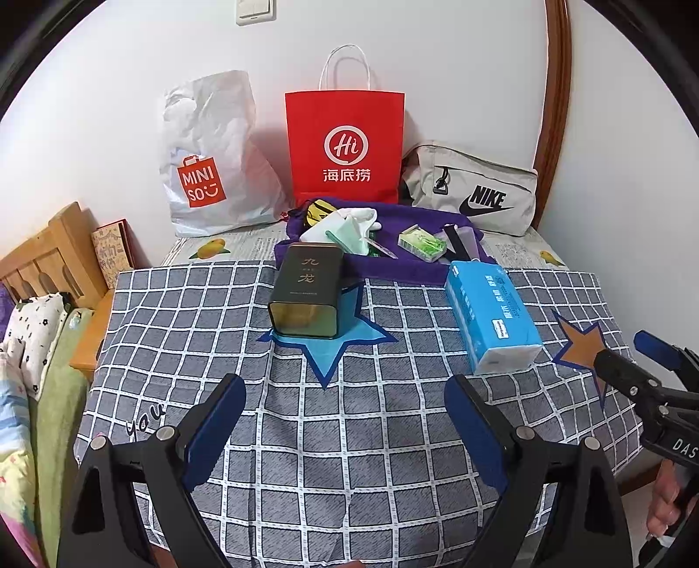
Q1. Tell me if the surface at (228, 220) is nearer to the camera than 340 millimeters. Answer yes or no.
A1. No.

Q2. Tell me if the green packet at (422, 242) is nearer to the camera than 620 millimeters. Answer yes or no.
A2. Yes.

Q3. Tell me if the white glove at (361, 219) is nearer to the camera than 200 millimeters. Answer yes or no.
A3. No.

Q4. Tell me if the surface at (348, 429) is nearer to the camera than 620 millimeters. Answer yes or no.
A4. Yes.

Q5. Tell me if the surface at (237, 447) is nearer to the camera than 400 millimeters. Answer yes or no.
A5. Yes.

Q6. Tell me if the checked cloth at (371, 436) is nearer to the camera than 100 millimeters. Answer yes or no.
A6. No.

